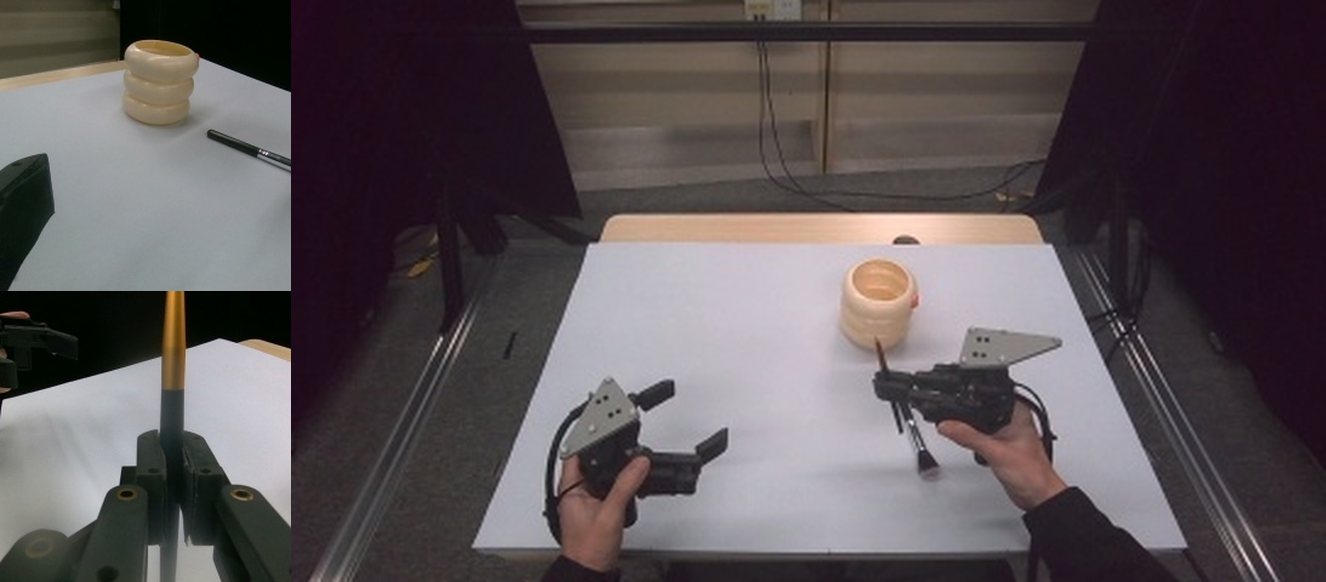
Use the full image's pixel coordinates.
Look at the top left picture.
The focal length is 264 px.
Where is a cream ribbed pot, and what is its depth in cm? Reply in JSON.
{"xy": [160, 83], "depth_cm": 34.3}
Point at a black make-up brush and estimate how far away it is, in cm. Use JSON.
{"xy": [255, 150], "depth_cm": 34.0}
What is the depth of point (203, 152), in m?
0.339
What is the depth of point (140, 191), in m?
0.268
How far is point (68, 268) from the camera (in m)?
0.193
